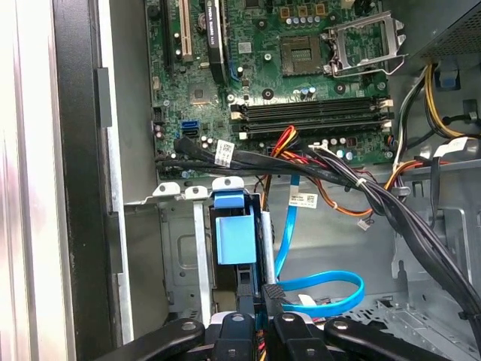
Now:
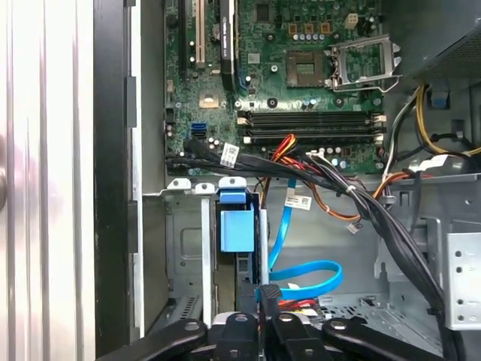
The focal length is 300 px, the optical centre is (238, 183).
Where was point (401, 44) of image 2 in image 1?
[405, 21]
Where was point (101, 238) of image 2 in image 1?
[76, 258]
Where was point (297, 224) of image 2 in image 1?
[304, 224]
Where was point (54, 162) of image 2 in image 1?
[37, 173]
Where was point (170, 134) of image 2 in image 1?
[159, 135]
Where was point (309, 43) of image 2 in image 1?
[303, 27]
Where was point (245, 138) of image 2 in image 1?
[241, 134]
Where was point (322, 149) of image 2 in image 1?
[325, 140]
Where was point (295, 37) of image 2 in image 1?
[288, 21]
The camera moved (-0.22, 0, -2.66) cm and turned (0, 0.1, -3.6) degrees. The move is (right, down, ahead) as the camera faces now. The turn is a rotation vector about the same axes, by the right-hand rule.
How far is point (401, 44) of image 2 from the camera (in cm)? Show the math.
In image 1: (405, 21)
Lens distortion: small
Without the rotation = (405, 21) rotated by (0, -0.1, 3.6) degrees = (414, 32)
Disparity in x = 414 - 401 = 13 px
Pixels from centre = 414 - 238 = 176 px
Depth = (focal length · move right - pixels from centre · move ahead) / disparity = (300 · (-0.22) - 176 · (-2.66)) / 13 = (-66 - (-468.16)) / 13 = 402.16 / 13 = 30.9 cm
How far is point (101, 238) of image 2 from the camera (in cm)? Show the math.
In image 1: (76, 258)
Lens distortion: small
Without the rotation = (76, 258) rotated by (0, -0.1, 3.6) degrees = (71, 248)
Disparity in x = 71 - 101 = -30 px
Pixels from centre = 71 - 238 = -167 px
Depth = (focal length · move right - pixels from centre · move ahead) / disparity = (300 · (-0.22) - (-167) · (-2.66)) / (-30) = (-66 - 444.22) / (-30) = -510.22 / (-30) = 17.0 cm
